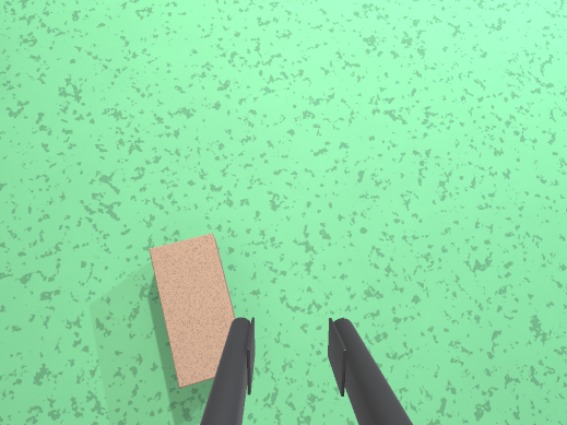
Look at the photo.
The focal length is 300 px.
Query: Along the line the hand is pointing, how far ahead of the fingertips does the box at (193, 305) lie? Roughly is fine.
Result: 6 cm
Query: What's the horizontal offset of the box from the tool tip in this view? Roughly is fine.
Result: Left 7 cm
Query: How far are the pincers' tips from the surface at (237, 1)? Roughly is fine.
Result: 33 cm
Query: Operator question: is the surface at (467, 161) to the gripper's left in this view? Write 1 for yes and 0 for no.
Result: 0
